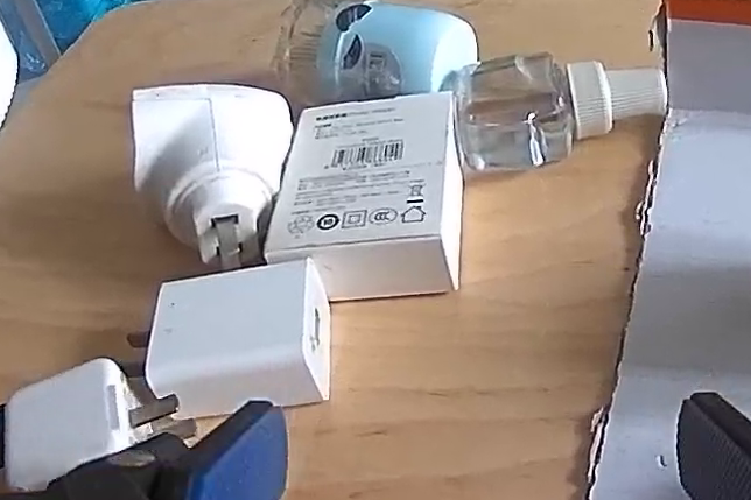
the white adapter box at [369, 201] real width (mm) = 59
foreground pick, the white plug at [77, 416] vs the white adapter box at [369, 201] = white plug
